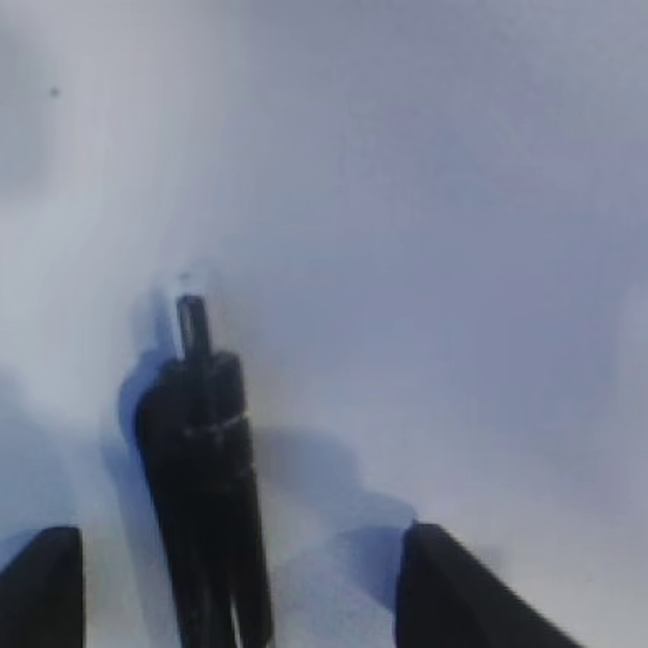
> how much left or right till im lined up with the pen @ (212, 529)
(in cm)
left by 0.4 centimetres
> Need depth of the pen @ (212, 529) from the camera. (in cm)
around 11.3 centimetres
